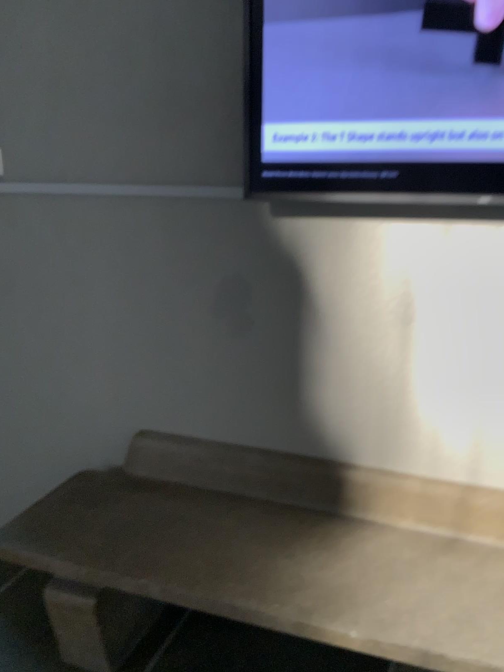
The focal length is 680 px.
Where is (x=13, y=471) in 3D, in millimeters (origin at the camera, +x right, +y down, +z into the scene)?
(-914, 518, 2590)

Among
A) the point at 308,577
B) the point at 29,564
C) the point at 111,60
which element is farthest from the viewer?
the point at 111,60

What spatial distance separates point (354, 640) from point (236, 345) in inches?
36.0

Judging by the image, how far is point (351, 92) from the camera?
5.60 ft

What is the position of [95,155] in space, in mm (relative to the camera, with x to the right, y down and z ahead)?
(-491, -568, 2120)

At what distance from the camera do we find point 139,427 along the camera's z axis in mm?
2319

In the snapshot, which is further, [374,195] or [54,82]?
[54,82]

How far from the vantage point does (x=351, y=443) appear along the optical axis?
2.04 m

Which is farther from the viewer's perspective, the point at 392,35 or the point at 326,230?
the point at 326,230

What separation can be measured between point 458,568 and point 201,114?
144cm

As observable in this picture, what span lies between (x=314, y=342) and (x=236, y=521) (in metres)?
0.58

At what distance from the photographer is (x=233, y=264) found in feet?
6.70

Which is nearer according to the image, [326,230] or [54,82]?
[326,230]

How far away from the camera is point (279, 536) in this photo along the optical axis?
193 centimetres

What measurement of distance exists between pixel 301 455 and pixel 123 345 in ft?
2.27

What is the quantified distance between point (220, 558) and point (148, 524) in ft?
0.94

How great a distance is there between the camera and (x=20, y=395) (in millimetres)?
2485

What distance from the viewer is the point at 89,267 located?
2.23 metres

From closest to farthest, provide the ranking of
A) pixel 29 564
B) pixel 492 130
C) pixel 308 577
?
pixel 492 130 < pixel 308 577 < pixel 29 564

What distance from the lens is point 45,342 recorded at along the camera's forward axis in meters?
2.38

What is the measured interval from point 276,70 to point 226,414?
3.42ft

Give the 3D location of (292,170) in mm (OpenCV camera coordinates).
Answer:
(109, -444, 1819)

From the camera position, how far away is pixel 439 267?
182 cm
